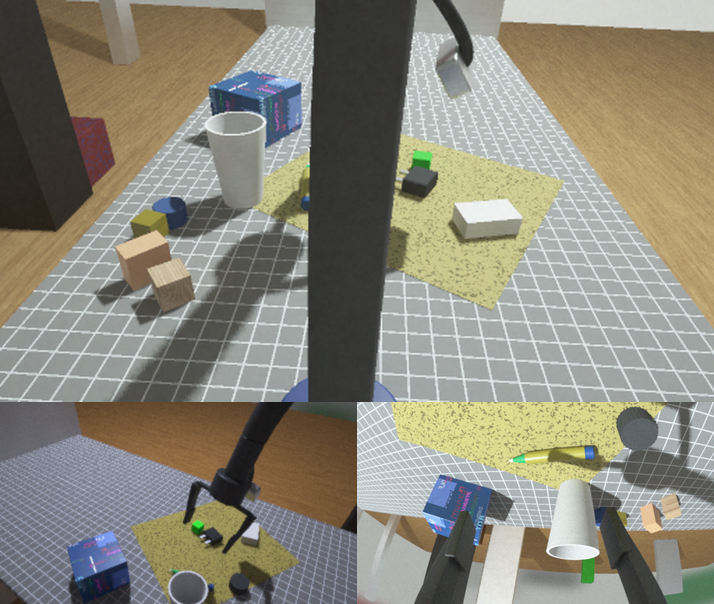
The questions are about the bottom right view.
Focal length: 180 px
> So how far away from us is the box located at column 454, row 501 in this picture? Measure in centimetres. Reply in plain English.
The box located at column 454, row 501 is at a depth of 26.7 centimetres.
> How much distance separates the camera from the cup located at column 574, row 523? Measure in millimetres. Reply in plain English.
The cup located at column 574, row 523 has a depth from the camera of 207 millimetres.
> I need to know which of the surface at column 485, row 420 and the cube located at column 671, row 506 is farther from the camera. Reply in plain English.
From the camera's viewpoint, the farther of the surface at column 485, row 420 and the cube located at column 671, row 506 is the cube located at column 671, row 506.
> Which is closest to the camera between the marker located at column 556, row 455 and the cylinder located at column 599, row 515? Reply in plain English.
Measured from the camera, the closer of the marker located at column 556, row 455 and the cylinder located at column 599, row 515 is the marker.
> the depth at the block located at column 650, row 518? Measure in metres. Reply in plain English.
Relative to the camera, the block located at column 650, row 518 sits at a depth of 0.262 metres.
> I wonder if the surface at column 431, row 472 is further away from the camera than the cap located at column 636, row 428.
yes
